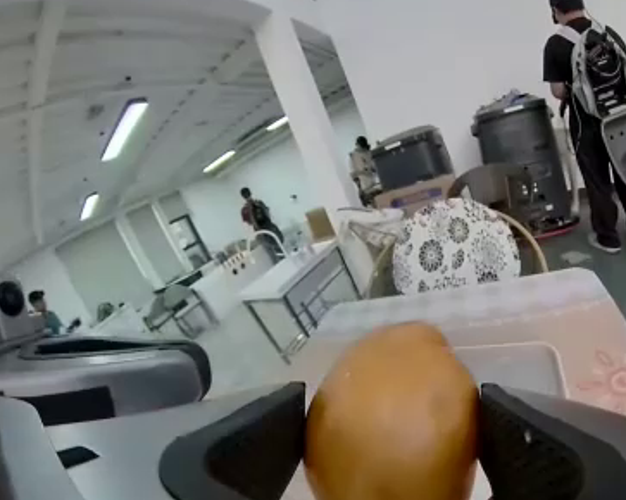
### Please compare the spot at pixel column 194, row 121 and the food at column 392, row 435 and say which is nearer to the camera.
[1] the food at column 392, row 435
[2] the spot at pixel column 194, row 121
[1]

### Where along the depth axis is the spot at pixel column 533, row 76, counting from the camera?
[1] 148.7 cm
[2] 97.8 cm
[1]

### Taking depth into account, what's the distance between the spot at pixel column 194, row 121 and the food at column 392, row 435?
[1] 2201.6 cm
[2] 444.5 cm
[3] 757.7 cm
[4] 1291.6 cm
[2]

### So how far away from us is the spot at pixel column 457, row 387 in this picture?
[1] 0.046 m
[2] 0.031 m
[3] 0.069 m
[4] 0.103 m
[3]

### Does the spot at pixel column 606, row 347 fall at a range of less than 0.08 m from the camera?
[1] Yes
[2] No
[2]

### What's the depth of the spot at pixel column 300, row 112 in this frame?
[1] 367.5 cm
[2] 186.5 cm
[2]

